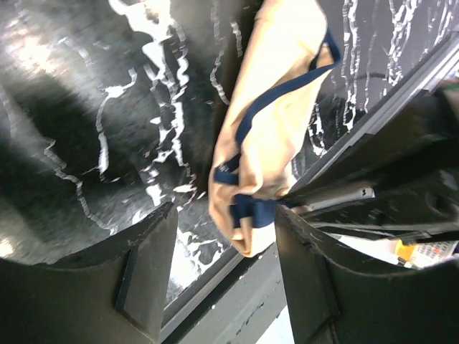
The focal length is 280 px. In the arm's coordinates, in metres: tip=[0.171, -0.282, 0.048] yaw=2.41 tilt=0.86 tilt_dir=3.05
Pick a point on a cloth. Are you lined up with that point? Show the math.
Cloth: pixel (267, 122)
Going straight down, the gripper lands at: (184, 187)
Offset right in the image: about 0.059 m
Offset up in the image: about 0.036 m
Image right, in the arm's axes = (cos(yaw), sin(yaw)) = (cos(2.41), sin(2.41)) = (-0.744, 0.668)
Image up, in the arm's axes = (-sin(yaw), cos(yaw)) = (-0.668, -0.744)
Move = offset right * image right + offset up * image up = 0.059 * (-0.744, 0.668) + 0.036 * (-0.668, -0.744) = (-0.068, 0.013) m
Goal = tip + move = (0.171, -0.282) + (-0.068, 0.013) = (0.103, -0.269) m
Length of the move = sqrt((-0.068)^2 + 0.013^2) = 0.069 m
Lined up (within 0.02 m)? 0.069 >= 0.02, so no
